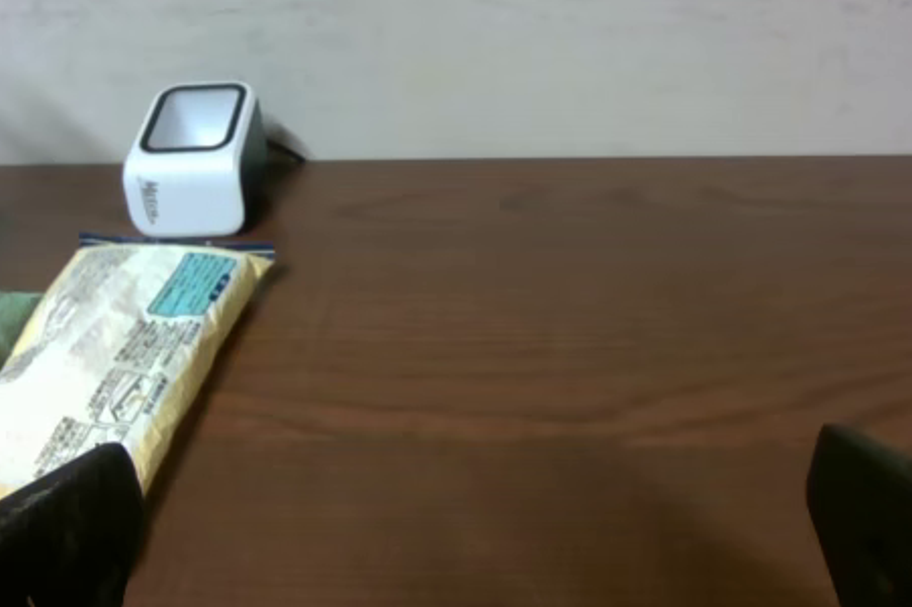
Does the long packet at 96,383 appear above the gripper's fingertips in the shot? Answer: Yes.
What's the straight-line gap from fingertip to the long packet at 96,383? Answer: It measures 11.3 in.
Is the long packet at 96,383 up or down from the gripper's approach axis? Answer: It's down.
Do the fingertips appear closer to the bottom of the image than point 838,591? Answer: No.
